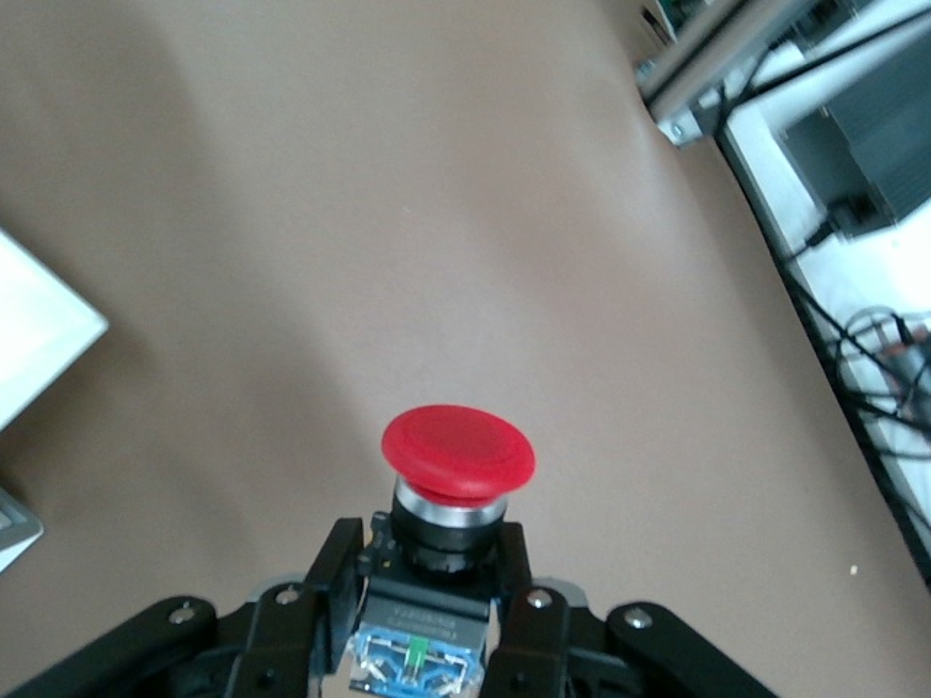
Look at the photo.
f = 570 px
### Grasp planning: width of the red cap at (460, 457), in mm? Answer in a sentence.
Width-wise, the red cap at (460, 457) comes in at 37 mm.

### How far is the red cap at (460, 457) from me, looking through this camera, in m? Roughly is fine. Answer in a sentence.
The z-distance from the camera to the red cap at (460, 457) is 0.13 m.

